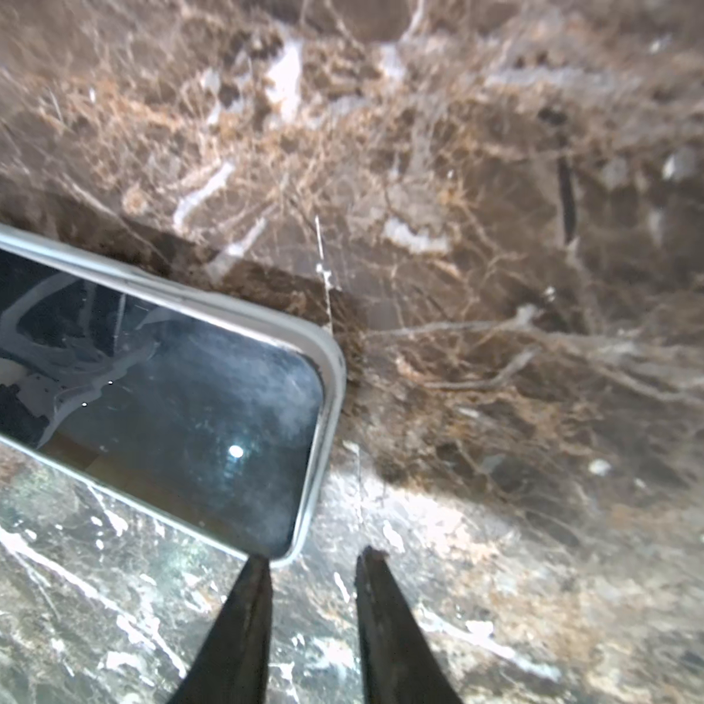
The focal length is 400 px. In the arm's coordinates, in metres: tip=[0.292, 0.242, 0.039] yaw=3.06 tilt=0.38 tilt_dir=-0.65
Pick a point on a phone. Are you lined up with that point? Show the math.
Phone: pixel (160, 387)
Going straight down, the gripper lands at: (339, 503)
Error right in the picture: about -0.048 m
Error up in the picture: about 0.035 m
Picture right, in the arm's axes = (cos(yaw), sin(yaw)) = (cos(3.06), sin(3.06)) = (-0.997, 0.082)
Picture up, in the arm's axes = (-sin(yaw), cos(yaw)) = (-0.082, -0.997)
Move = error right * picture right + error up * picture up = -0.048 * (-0.997, 0.082) + 0.035 * (-0.082, -0.997) = (0.045, -0.039) m
New position = tip + move = (0.292, 0.242) + (0.045, -0.039) = (0.337, 0.203) m
Distance to move = sqrt(0.045^2 + (-0.039)^2) = 0.060 m
Lined up (within 0.02 m)? 0.060 >= 0.02, so no
